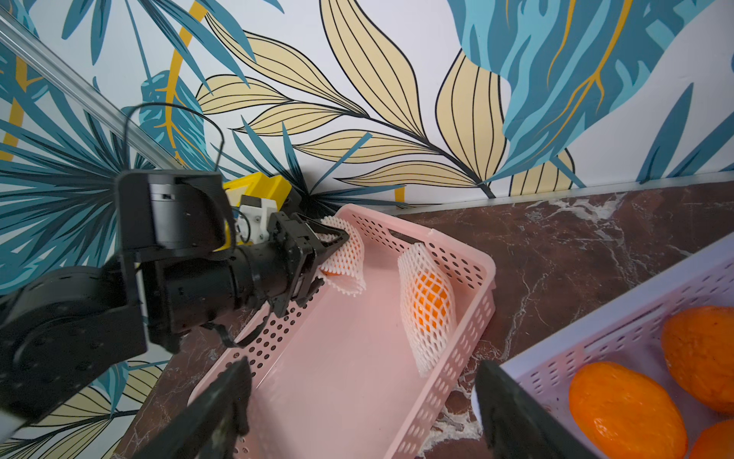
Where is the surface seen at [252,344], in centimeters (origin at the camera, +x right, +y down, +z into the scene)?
(-15.9, 16.1, 37.8)

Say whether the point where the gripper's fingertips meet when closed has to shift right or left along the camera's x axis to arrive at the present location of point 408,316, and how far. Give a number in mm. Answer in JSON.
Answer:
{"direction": "right", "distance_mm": 53}

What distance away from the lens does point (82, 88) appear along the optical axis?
1.666 feet

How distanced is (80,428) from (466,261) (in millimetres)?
761

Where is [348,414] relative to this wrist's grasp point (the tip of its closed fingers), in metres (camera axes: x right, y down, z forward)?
(-0.015, 0.162, 0.217)

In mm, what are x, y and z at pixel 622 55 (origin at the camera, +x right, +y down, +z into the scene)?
(253, -153, 247)

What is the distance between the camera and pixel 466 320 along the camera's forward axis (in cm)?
23.1

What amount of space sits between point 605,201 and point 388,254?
0.932ft

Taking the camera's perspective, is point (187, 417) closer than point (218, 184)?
Yes

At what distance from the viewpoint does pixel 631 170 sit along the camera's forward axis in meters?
0.321

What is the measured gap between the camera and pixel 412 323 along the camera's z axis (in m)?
0.281

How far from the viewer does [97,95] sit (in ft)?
1.717

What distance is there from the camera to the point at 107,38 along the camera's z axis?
1.376 feet

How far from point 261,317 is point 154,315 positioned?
194mm

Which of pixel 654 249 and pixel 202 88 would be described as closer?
pixel 654 249

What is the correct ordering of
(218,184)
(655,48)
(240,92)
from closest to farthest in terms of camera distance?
(218,184), (655,48), (240,92)

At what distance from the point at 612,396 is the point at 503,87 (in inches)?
11.37

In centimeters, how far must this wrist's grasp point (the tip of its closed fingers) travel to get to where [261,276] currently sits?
17.7

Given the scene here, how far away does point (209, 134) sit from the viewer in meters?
0.522

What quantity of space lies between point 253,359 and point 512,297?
14.46 inches

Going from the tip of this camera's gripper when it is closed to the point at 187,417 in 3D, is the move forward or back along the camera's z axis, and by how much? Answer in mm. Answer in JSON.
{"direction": "back", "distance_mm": 28}

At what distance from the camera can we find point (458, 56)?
0.954 ft

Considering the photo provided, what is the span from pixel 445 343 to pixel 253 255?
8.05 inches

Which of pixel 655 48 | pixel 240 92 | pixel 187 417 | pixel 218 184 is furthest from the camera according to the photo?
pixel 240 92

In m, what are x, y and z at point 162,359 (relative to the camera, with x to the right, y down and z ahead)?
(-0.467, 0.294, 0.607)

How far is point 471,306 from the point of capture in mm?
237

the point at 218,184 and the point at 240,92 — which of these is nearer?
the point at 218,184
